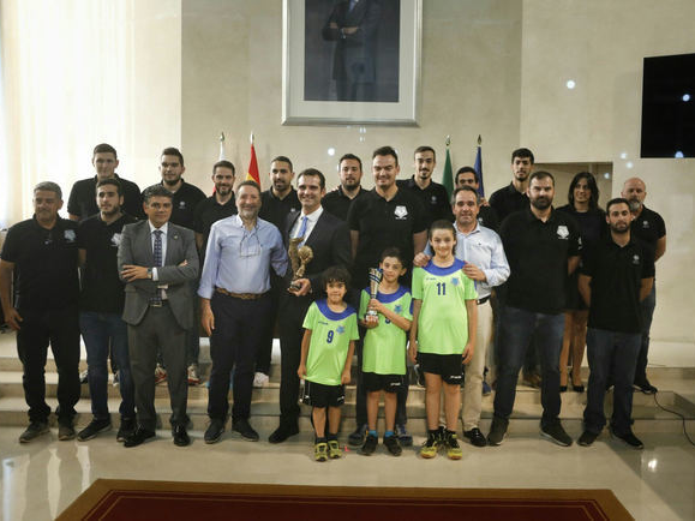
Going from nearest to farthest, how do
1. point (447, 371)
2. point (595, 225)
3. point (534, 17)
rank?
1. point (447, 371)
2. point (595, 225)
3. point (534, 17)

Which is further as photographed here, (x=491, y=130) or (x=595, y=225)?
(x=491, y=130)

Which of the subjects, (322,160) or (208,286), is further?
(322,160)

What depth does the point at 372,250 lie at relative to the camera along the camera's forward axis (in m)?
3.93

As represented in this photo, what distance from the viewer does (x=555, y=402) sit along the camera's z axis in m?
4.04

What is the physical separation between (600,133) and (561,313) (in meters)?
3.31

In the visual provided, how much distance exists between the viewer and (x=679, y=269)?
6310 millimetres

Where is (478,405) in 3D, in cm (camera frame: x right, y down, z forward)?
(85, 94, 404)

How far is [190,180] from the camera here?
6632 millimetres

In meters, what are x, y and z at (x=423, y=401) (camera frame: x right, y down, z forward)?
(0.56, 1.04, 4.56)

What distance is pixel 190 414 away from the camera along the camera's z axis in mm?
4299

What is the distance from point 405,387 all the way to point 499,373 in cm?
63

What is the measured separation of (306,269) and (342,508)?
1.44m

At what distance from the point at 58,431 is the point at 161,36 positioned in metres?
4.34

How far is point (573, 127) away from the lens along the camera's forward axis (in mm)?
6546

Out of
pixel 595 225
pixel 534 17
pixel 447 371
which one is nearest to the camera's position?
pixel 447 371

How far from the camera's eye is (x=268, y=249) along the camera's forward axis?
3.96 metres

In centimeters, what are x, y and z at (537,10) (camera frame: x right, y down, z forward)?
(201, -265, 658)

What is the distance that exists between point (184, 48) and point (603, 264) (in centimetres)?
486

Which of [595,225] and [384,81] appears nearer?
[595,225]

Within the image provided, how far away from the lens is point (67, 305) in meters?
4.01

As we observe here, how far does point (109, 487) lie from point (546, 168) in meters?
5.37

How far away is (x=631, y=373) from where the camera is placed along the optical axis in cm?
396
